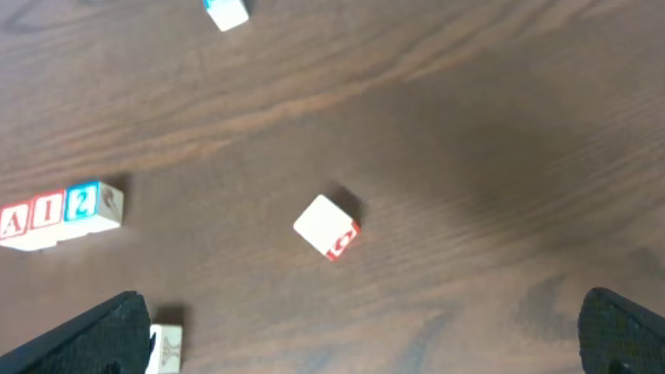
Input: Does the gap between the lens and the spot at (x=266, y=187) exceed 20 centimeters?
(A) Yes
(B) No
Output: (A) Yes
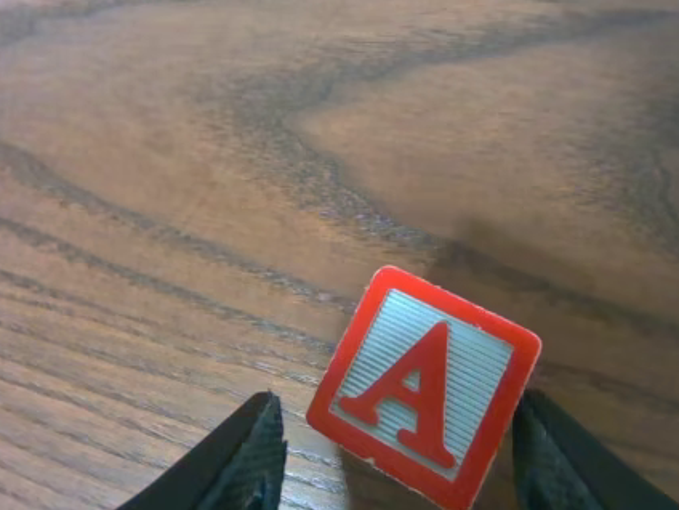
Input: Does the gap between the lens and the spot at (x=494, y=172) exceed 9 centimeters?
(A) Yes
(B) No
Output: (A) Yes
